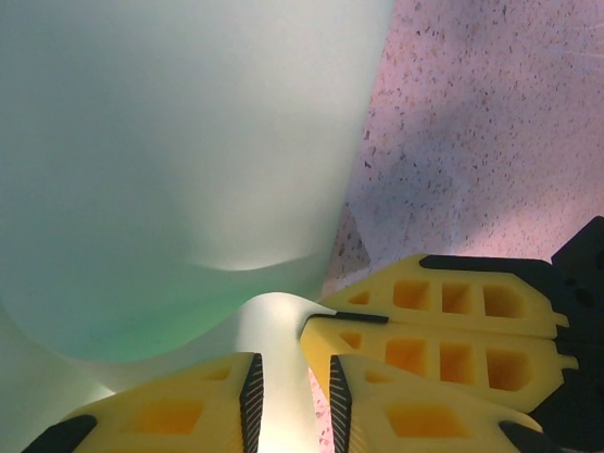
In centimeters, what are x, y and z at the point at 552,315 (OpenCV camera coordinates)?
(6.6, 2.4, 11.3)

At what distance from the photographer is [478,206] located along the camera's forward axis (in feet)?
0.719

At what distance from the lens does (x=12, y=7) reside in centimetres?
6.5

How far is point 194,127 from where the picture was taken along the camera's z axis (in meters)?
0.094

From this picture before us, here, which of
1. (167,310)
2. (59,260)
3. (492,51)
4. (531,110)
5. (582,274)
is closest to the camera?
(59,260)

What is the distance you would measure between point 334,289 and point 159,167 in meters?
0.081

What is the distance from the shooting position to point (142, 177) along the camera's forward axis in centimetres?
8.9

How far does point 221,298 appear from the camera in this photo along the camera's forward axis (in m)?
0.114

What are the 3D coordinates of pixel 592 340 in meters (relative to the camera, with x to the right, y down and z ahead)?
(0.074, 0.029, 0.109)

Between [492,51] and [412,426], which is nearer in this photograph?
[412,426]

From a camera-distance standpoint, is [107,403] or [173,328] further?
[173,328]

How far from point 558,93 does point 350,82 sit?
20.0 cm

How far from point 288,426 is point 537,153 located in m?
0.220

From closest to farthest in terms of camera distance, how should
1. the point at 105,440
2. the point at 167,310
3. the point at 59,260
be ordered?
the point at 105,440, the point at 59,260, the point at 167,310

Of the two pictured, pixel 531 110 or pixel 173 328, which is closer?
pixel 173 328

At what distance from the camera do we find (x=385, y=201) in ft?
0.514

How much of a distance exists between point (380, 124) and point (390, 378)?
0.091 metres

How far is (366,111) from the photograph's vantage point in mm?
135

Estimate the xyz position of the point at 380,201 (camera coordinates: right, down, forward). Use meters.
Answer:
(0.029, -0.009, 0.155)

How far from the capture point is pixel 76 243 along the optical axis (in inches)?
3.26

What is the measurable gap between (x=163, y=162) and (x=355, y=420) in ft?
0.210

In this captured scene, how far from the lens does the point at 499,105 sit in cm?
20.5
